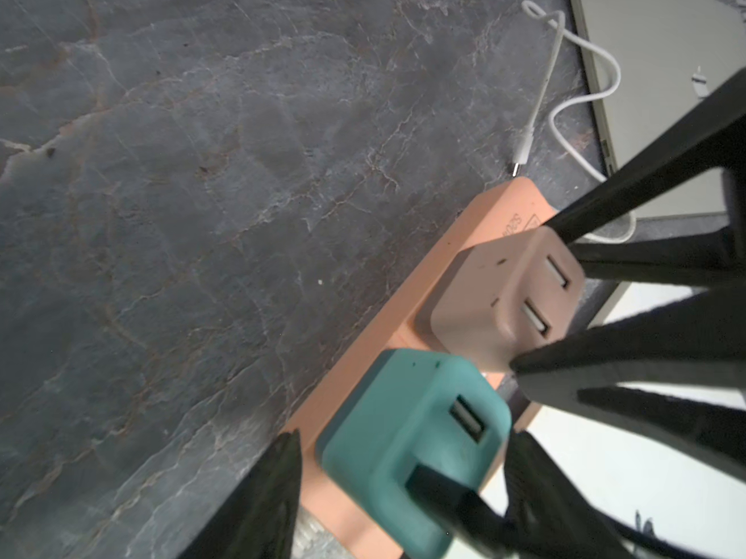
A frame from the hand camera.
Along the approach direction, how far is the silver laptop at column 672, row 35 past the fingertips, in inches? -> The silver laptop at column 672, row 35 is 12.3 in ahead.
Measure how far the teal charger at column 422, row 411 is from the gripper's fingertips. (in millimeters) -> approx 12 mm
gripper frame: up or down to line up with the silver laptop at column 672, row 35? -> Go up.
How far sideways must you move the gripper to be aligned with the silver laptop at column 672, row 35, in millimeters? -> Around 241 mm to the right.
